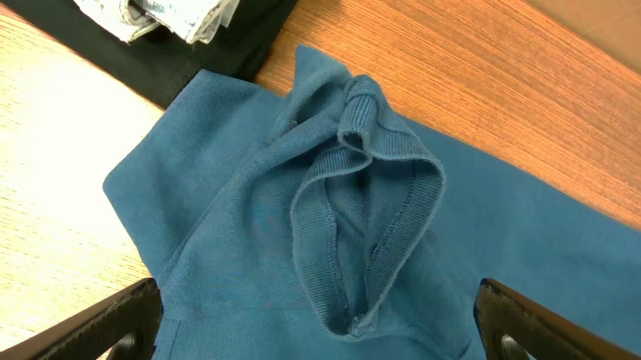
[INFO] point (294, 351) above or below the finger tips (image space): below
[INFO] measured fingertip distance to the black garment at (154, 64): 20.0 centimeters
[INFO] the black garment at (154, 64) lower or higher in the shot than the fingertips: higher
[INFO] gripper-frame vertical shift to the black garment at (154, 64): up: 4.7 centimeters
